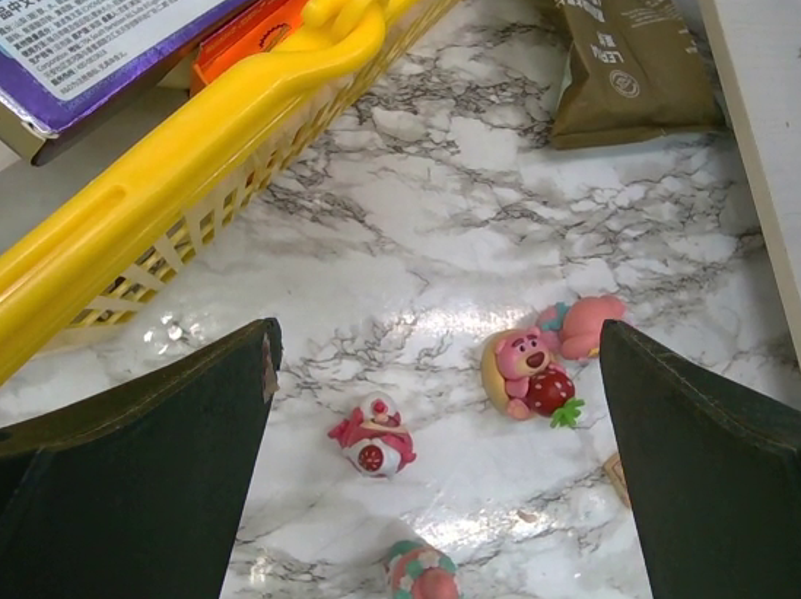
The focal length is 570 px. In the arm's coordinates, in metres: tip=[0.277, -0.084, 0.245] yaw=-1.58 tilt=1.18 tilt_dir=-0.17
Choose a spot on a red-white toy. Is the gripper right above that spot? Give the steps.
Red-white toy: at (375, 440)
Going straight down, the gripper lands at: (318, 384)
Gap right in the picture ≈ 0.024 m
Gap up in the picture ≈ -0.033 m
Picture right, in the arm's axes = (cos(yaw), sin(yaw)) = (cos(-1.58), sin(-1.58)) = (-0.009, -1.000)
Picture up, in the arm's axes = (-sin(yaw), cos(yaw)) = (1.000, -0.009)
Move = gap right · picture right + gap up · picture up = 0.024 · (-0.009, -1.000) + (-0.033) · (1.000, -0.009) = (-0.033, -0.024) m
New position = tip + move = (0.277, -0.084) + (-0.033, -0.024) = (0.244, -0.108) m
Length of the move = √((-0.033)² + (-0.024)²) = 0.041 m
Lined up (within 0.02 m)? 0.041 ≥ 0.02, so no
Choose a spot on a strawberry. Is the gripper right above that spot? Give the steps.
Strawberry: at (550, 397)
Going straight down, the gripper lands at: (318, 384)
Gap right in the picture ≈ 0.134 m
Gap up in the picture ≈ -0.009 m
Picture right, in the arm's axes = (cos(yaw), sin(yaw)) = (cos(-1.58), sin(-1.58)) = (-0.009, -1.000)
Picture up, in the arm's axes = (-sin(yaw), cos(yaw)) = (1.000, -0.009)
Move = gap right · picture right + gap up · picture up = 0.134 · (-0.009, -1.000) + (-0.009) · (1.000, -0.009) = (-0.010, -0.134) m
New position = tip + move = (0.277, -0.084) + (-0.010, -0.134) = (0.267, -0.218) m
Length of the move = √((-0.010)² + (-0.134)²) = 0.134 m
Lined up (within 0.02 m)? 0.134 ≥ 0.02, so no
